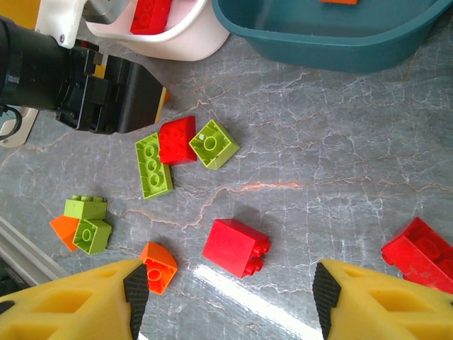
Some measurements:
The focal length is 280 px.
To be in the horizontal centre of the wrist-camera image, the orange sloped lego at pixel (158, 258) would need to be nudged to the right.
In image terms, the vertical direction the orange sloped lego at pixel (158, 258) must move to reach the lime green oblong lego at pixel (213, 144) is up.
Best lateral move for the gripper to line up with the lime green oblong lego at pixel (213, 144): left.
